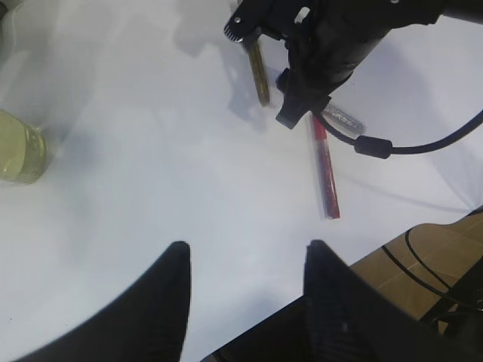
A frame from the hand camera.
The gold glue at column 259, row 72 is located 35.4cm from the end effector's fingertips.
